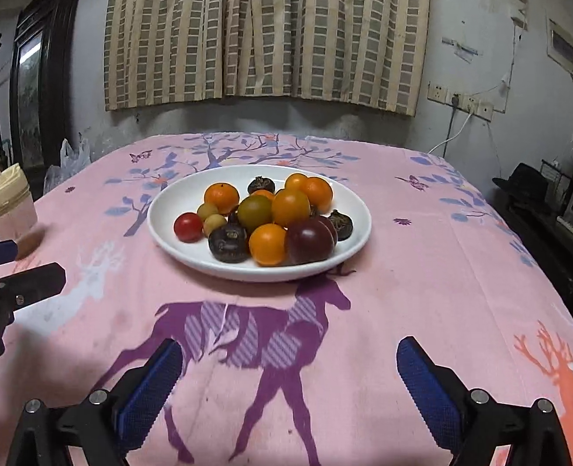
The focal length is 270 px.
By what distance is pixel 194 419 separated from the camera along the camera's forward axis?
0.131 m

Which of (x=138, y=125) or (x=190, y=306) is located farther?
(x=138, y=125)

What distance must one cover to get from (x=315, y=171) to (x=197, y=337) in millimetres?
376

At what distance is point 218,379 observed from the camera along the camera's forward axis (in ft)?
0.525

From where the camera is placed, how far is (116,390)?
0.061 metres

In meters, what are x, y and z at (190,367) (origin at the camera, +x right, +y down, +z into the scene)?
(-0.069, 0.093, 0.165)

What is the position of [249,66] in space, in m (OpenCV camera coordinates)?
(-0.148, -0.677, 0.932)

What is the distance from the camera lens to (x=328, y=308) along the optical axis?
21.9 centimetres

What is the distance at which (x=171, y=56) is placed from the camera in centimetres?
95.2

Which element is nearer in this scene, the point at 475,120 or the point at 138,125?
the point at 475,120

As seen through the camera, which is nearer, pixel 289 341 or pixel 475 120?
pixel 289 341

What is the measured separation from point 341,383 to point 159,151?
2.023 feet

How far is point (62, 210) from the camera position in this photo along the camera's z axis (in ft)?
1.155

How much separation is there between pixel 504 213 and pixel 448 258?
120.6 centimetres

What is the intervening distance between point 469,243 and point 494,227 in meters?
0.104

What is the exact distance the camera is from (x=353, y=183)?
457 millimetres

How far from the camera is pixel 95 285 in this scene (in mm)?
223

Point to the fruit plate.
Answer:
(166, 233)
